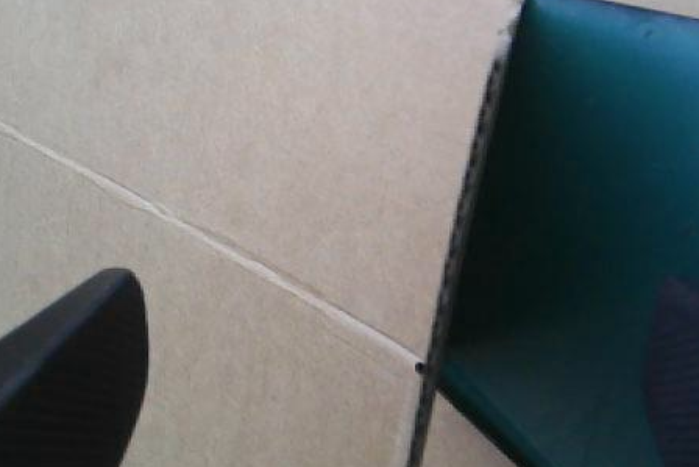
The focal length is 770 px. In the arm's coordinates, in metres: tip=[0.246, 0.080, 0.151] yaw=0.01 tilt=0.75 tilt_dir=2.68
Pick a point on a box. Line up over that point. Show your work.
Box: at (203, 67)
Going straight down, the gripper lands at: (585, 261)
Offset right in the image ≈ -0.132 m
Offset up in the image ≈ 0.043 m
Image right, in the arm's axes = (cos(yaw), sin(yaw)) = (cos(0.01), sin(0.01)) = (1.000, 0.010)
Image up, in the arm's axes = (-sin(yaw), cos(yaw)) = (-0.010, 1.000)
Move = offset right × image right + offset up × image up = -0.132 × (1.000, 0.010) + 0.043 × (-0.010, 1.000) = (-0.132, 0.042) m
Goal = tip + move = (0.246, 0.080) + (-0.132, 0.042) = (0.114, 0.122) m
Distance to move = √((-0.132)² + 0.042²) = 0.139 m
Lined up to begin with (within 0.02 m)? 0.139 ≥ 0.02, so no
